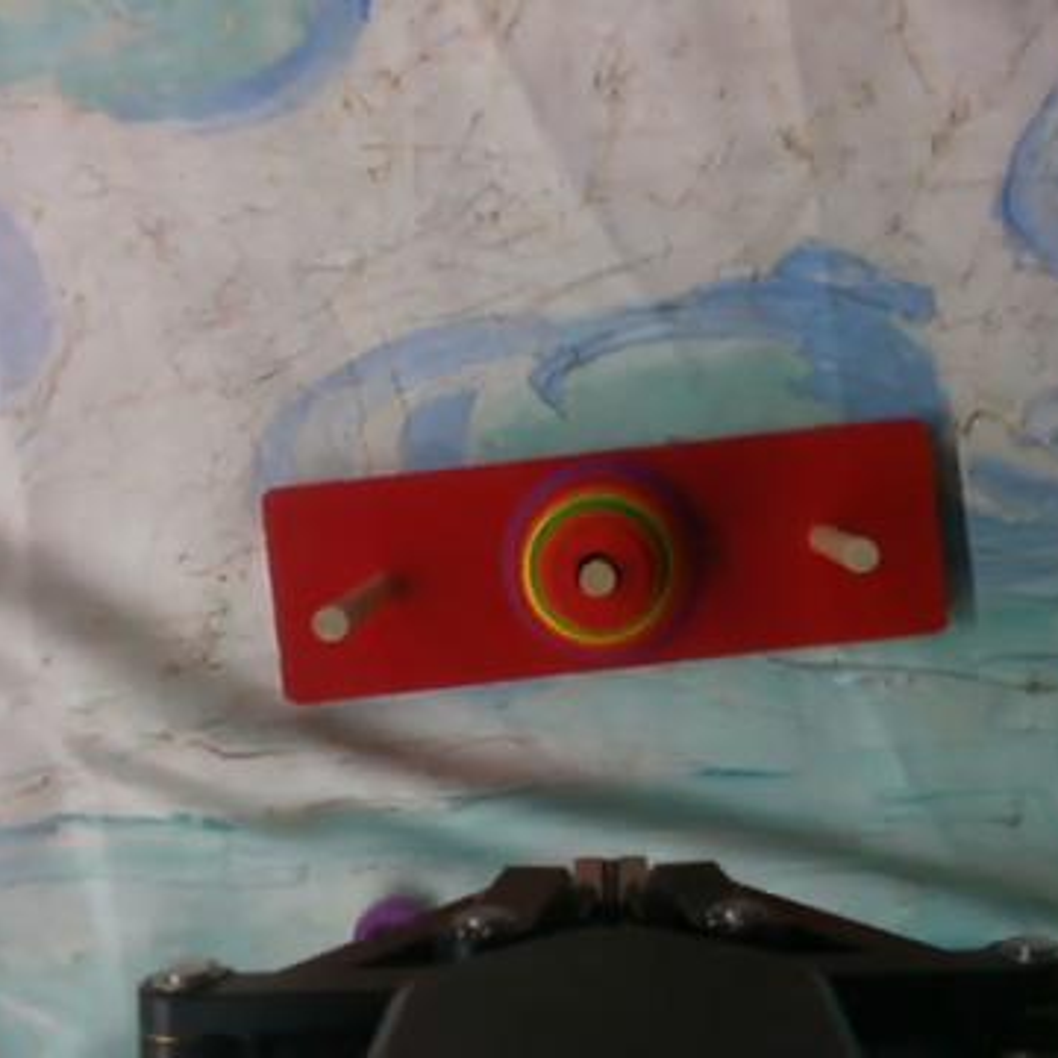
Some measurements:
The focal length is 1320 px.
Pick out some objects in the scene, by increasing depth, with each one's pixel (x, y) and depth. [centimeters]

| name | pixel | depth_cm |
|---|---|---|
| colorful stacking ring | [601, 562] | 30.1 |
| red wooden peg board | [824, 536] | 34.3 |
| purple ring | [389, 912] | 36.8 |

